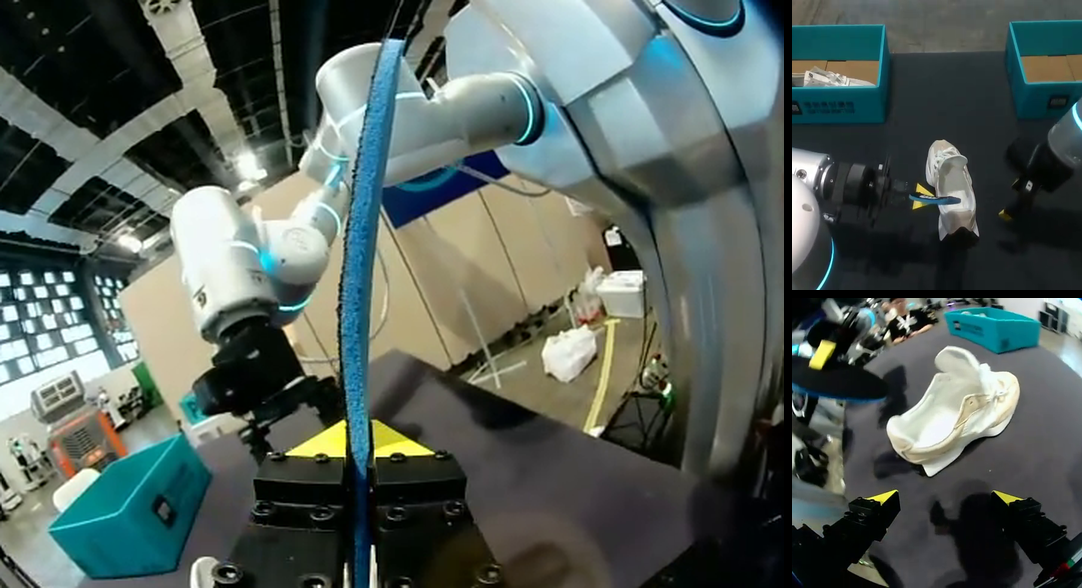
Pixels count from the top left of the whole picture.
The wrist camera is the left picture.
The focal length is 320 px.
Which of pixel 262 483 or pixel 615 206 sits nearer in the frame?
pixel 262 483

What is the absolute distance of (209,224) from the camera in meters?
0.312

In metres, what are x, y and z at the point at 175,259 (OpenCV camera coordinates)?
(-1.705, -0.287, 2.059)

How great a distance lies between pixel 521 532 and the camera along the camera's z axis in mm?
231

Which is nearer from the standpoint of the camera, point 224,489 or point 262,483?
point 262,483

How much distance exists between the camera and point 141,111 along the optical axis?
3.106 metres

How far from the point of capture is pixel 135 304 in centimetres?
199.7

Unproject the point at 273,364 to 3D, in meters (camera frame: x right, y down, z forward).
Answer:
(-0.108, 0.066, 0.270)

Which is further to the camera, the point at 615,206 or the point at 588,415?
the point at 588,415

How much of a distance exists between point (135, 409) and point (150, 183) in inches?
200.44

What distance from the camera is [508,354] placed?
2.294 meters

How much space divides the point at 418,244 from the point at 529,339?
1.164m

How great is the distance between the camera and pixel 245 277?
298 mm

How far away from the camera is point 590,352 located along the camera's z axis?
1574 mm

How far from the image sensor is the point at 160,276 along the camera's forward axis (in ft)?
6.698

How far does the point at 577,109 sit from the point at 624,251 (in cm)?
216.0

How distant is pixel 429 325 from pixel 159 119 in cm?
528.0
